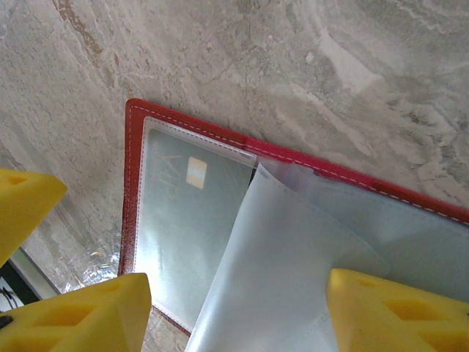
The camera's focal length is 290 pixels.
Operator: Do I correct left or right to get aligned with the frosted plastic leaf at column 294, row 264?
Robot: right
Operator: What forward advance puts the fingertips level with the frosted plastic leaf at column 294, row 264 (cm)? Round it. Number only.
Robot: 1
